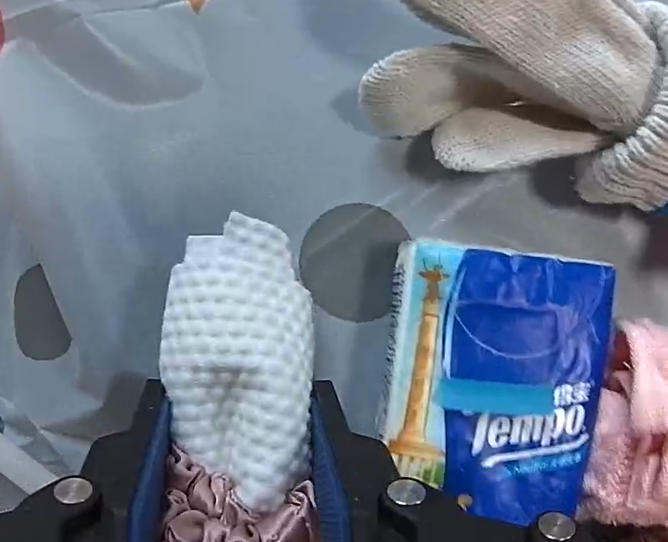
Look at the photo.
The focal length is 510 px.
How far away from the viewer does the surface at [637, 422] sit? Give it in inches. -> 3.7 in.
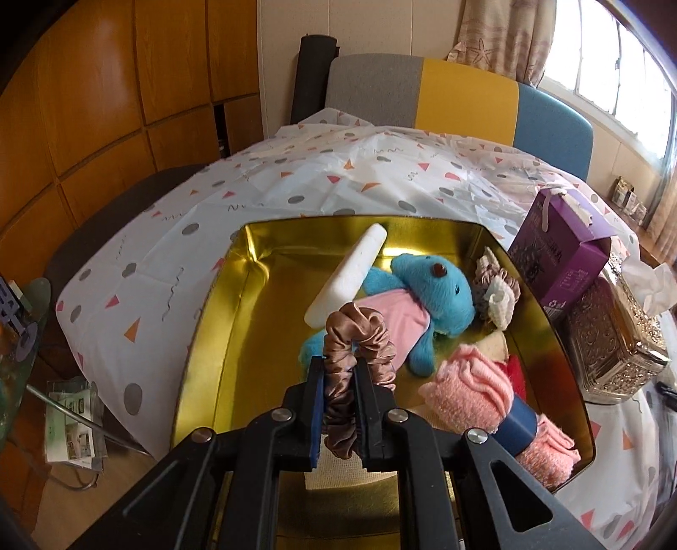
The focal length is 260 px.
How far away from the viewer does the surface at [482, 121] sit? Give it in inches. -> 26.5 in.
